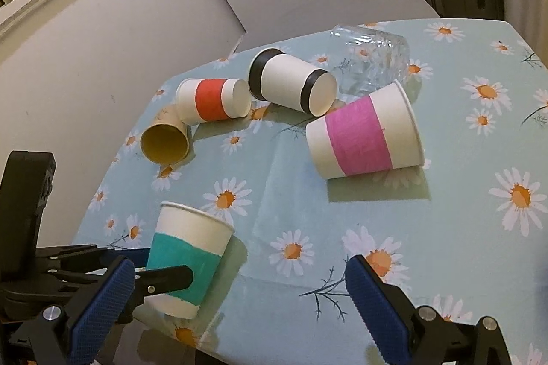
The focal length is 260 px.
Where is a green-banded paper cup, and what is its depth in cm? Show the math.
Pixel: (189, 237)
Opposite edges: (150, 248), (213, 275)
Apparent size = sqrt((213 - 150)^2 + (275 - 248)^2) = 69 px
True size ≈ 5.8 cm
Distance from the camera = focal length * true size / apparent size = 260 * 5.8 / 69 = 21.9 cm
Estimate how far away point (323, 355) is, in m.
0.156
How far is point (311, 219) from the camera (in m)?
0.227
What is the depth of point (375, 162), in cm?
18.7
